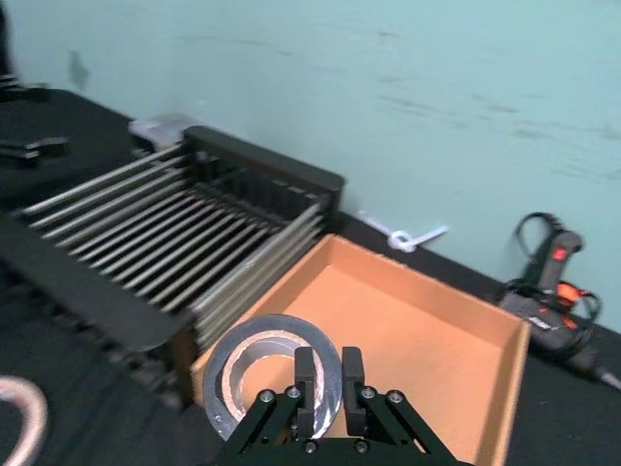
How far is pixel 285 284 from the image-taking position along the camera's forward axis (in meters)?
0.354

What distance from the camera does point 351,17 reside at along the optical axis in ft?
1.336

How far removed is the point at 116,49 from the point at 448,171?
594mm

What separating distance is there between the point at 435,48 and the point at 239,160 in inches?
9.05

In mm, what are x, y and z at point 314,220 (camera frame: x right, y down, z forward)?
(4, -12, 389)

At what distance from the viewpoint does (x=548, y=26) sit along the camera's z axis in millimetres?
311

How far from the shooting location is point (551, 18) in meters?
0.307

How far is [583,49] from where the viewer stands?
0.303 metres

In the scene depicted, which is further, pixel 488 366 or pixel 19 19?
pixel 19 19

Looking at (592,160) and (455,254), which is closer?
(592,160)

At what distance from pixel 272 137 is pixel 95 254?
27.0cm

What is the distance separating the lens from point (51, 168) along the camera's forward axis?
550 mm

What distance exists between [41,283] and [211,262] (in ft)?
0.547

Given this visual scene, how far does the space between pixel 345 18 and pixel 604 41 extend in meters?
0.233

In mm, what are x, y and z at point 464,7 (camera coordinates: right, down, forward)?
(133, -195, 341)

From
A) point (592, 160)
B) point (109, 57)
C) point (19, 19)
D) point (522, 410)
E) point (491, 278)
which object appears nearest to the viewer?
point (522, 410)

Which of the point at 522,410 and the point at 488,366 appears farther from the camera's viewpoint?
the point at 488,366

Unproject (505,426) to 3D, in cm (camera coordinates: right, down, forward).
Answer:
(12.9, 12.8, 25.6)

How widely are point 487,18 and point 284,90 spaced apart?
247 millimetres

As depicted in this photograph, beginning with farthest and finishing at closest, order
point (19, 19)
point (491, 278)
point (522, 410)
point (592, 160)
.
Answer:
point (19, 19) > point (491, 278) > point (592, 160) > point (522, 410)

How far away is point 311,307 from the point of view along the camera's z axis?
379 millimetres

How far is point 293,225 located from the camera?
0.352 m

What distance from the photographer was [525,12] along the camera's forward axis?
1.036 feet
